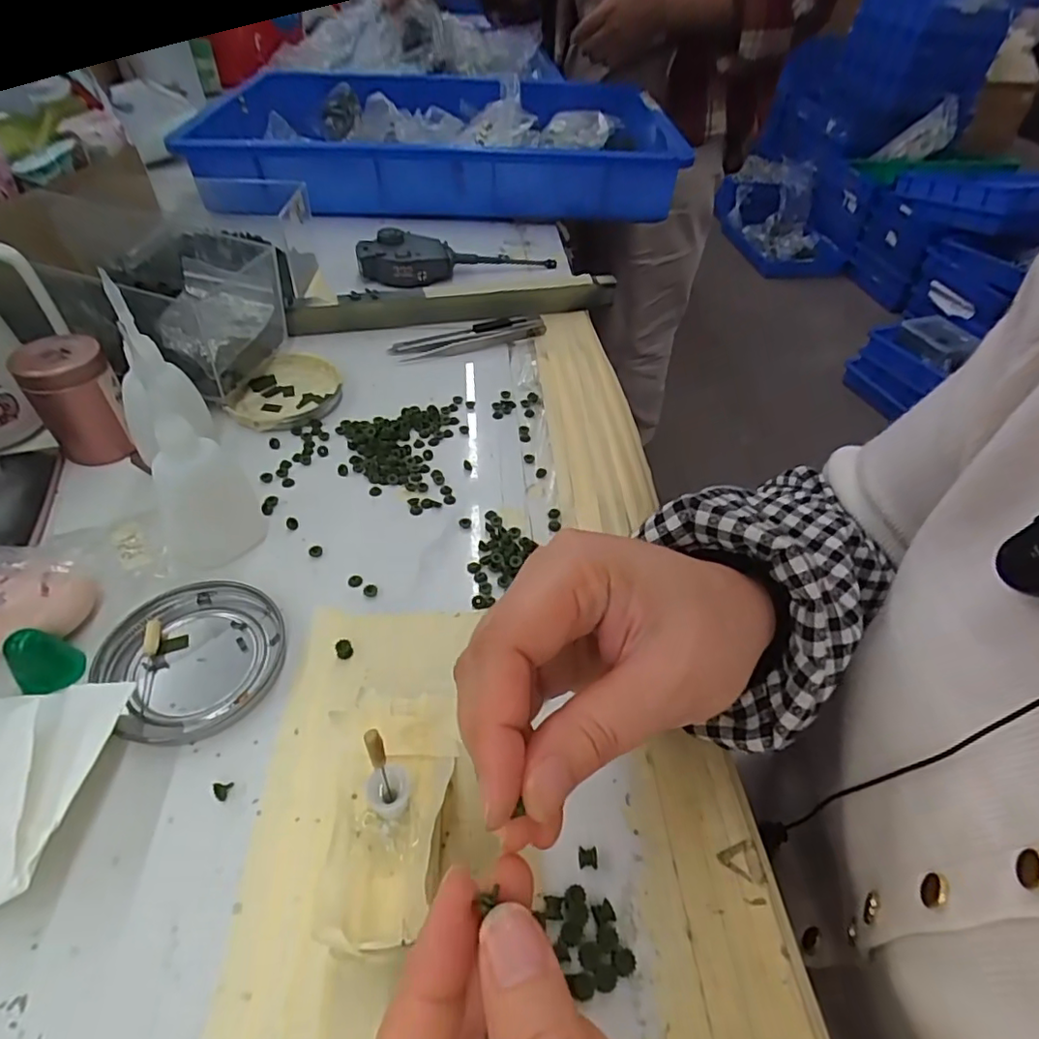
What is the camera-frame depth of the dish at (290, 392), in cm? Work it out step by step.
Edges: (229, 397), (340, 397)
True size across the line of sight ≈ 7.8 cm
Size in the image = 340 - 229 = 111 px
Focal length ≈ 580 px
Depth = focal length * true size / size in the image = 580 * 7.8 / 111 = 40.8 cm
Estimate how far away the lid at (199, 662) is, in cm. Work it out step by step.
Edges: (90, 664), (284, 662)
True size across the line of sight ≈ 8.9 cm
Size in the image = sqrt((284 - 90)^2 + (664 - 662)^2) = 194 px
Depth = focal length * true size / size in the image = 580 * 8.9 / 194 = 26.6 cm
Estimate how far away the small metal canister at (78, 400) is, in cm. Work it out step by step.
Edges: (44, 338), (108, 465)
True size across the line of sight ≈ 8.4 cm
Size in the image = sqrt((108 - 44)^2 + (465 - 338)^2) = 142 px
Depth = focal length * true size / size in the image = 580 * 8.4 / 142 = 34.3 cm
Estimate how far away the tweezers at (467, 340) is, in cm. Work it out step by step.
Edges: (390, 355), (544, 323)
True size across the line of sight ≈ 12.9 cm
Size in the image = sqrt((544 - 390)^2 + (355 - 323)^2) = 157 px
Depth = focal length * true size / size in the image = 580 * 12.9 / 157 = 47.7 cm
